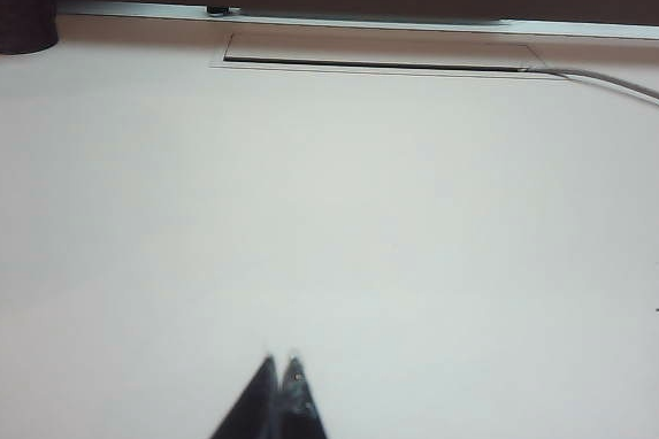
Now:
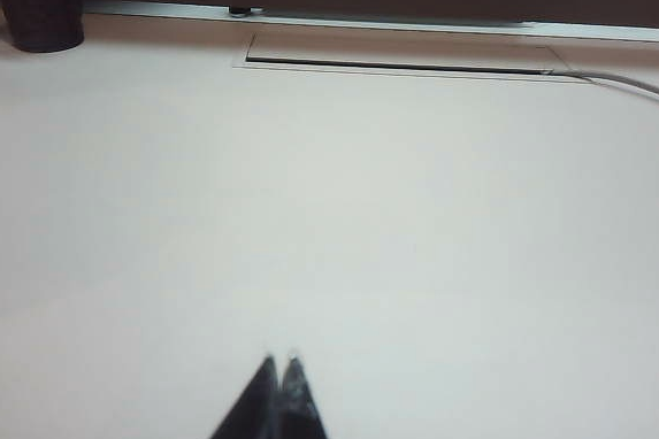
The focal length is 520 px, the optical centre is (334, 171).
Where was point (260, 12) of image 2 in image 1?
[238, 11]
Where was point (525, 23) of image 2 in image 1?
[501, 21]
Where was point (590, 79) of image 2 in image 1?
[568, 77]
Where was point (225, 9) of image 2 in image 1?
[203, 9]
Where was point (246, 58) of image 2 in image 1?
[225, 57]
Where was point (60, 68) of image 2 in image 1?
[34, 70]
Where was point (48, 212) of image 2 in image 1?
[26, 217]
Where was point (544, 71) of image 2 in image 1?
[521, 69]
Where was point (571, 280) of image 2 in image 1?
[555, 274]
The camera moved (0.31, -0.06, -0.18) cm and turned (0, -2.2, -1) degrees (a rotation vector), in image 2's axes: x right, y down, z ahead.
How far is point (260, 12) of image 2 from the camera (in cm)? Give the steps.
Same point in image 1: (238, 11)
Lens distortion: small
Corrected for the turn = (238, 11) rotated by (0, 2.2, 1) degrees = (261, 11)
Disparity in x = 261 - 260 = 1 px, too small to triangulate
Estimated depth ≈ 70.4 cm
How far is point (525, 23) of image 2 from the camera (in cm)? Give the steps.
Same point in image 1: (501, 21)
Lens distortion: small
Corrected for the turn = (501, 21) rotated by (0, 2.2, 1) degrees = (526, 22)
Disparity in x = 526 - 525 = 1 px, too small to triangulate
Estimated depth ≈ 71.4 cm
